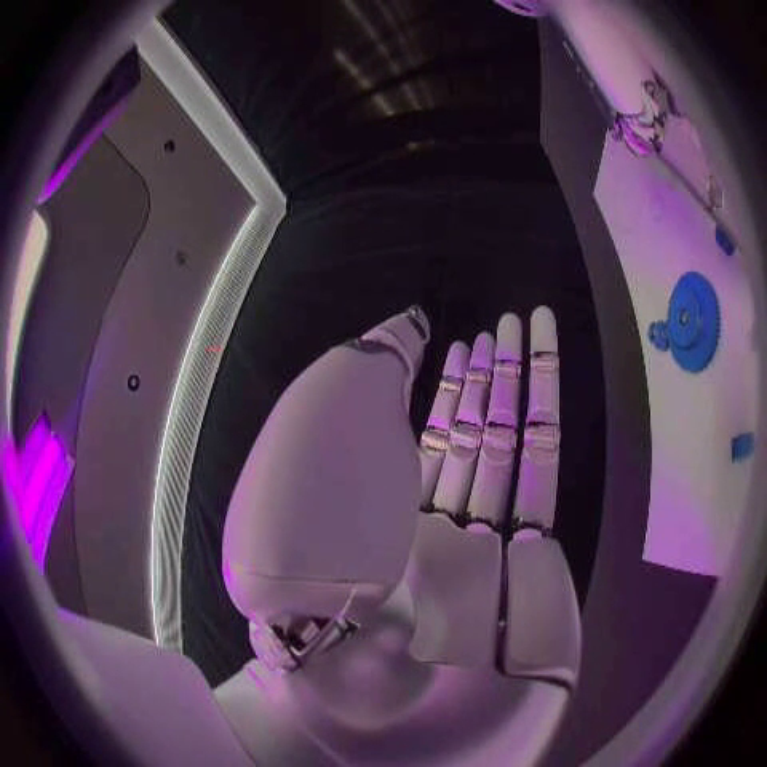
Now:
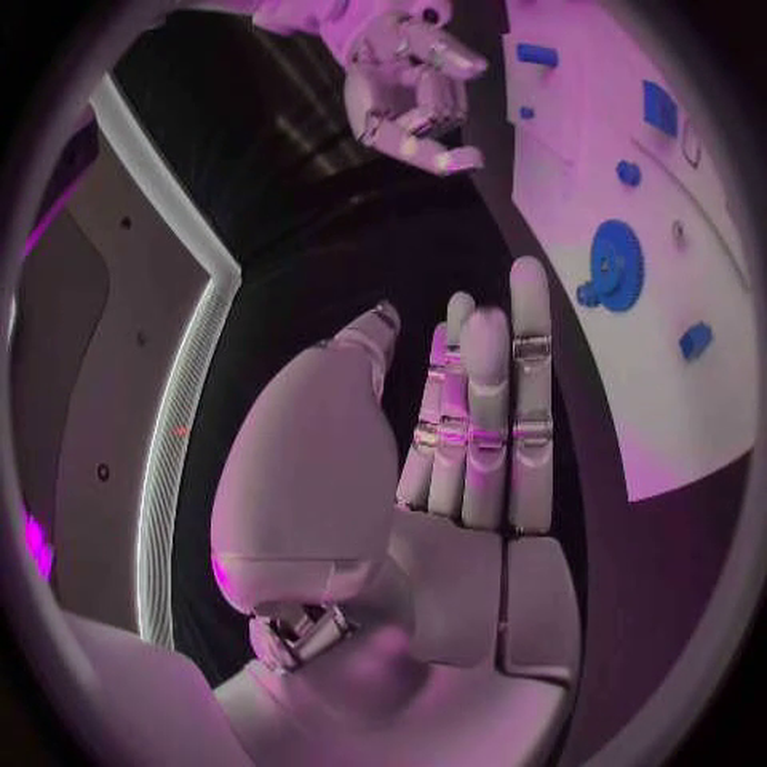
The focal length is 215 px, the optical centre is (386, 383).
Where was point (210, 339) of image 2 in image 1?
[250, 266]
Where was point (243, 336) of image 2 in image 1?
[284, 267]
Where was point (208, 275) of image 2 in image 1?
[253, 202]
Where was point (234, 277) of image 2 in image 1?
[278, 206]
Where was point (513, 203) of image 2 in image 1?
[594, 200]
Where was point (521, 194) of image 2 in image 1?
[605, 194]
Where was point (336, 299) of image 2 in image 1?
[384, 246]
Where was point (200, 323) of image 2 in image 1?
[241, 250]
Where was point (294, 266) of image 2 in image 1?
[343, 204]
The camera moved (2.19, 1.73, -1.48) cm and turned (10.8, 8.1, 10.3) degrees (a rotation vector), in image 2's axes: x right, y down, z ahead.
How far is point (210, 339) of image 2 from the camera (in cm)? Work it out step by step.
Same point in image 1: (250, 266)
Lens distortion: too large to triangulate
Estimated depth ≈ 112.8 cm
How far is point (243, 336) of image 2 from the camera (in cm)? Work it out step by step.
Same point in image 1: (284, 267)
Lens distortion: too large to triangulate
Estimated depth ≈ 103.5 cm
